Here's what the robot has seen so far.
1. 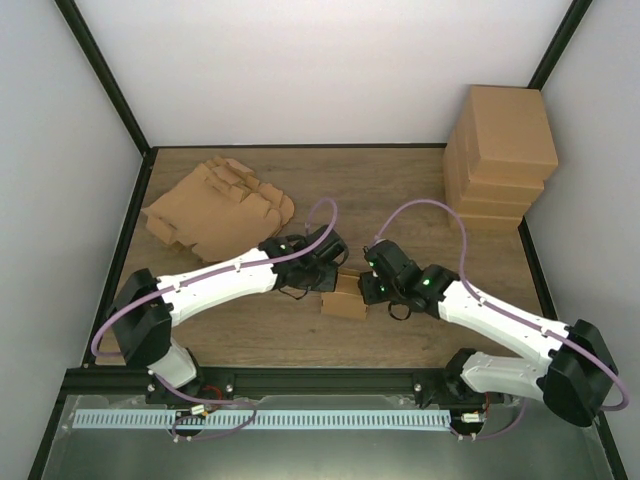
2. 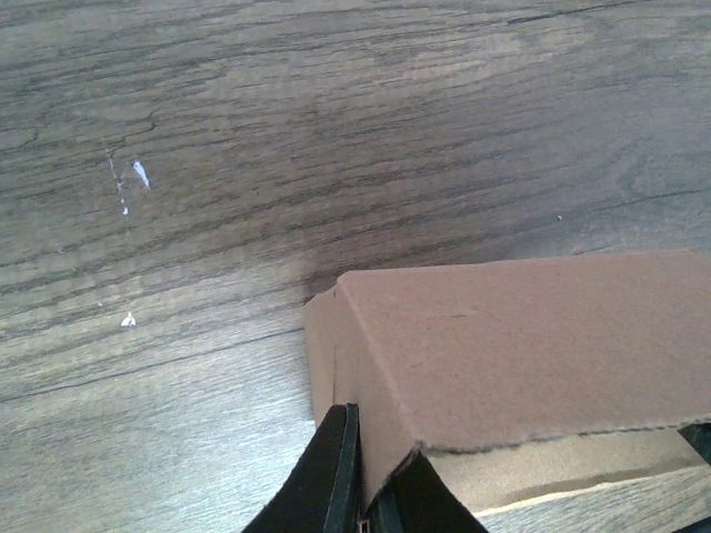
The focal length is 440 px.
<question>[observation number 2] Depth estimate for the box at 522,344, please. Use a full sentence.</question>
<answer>The camera is separated from the box at 522,344 by 93 millimeters.</answer>
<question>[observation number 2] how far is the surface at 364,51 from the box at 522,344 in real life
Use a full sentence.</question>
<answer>Between the box at 522,344 and the surface at 364,51, the distance is 164 millimeters.</answer>
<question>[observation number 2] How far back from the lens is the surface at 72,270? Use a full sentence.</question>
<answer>The z-distance from the camera to the surface at 72,270 is 182 millimeters.</answer>
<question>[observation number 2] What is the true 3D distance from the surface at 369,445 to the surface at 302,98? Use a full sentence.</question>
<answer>The surface at 369,445 and the surface at 302,98 sit about 165 millimeters from each other.</answer>
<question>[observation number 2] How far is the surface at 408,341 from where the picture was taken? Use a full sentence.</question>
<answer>The surface at 408,341 is at a depth of 92 millimeters.</answer>
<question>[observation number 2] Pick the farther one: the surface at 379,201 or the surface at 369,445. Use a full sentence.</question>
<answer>Of the pair the surface at 379,201 and the surface at 369,445, the one farther out is the surface at 379,201.</answer>
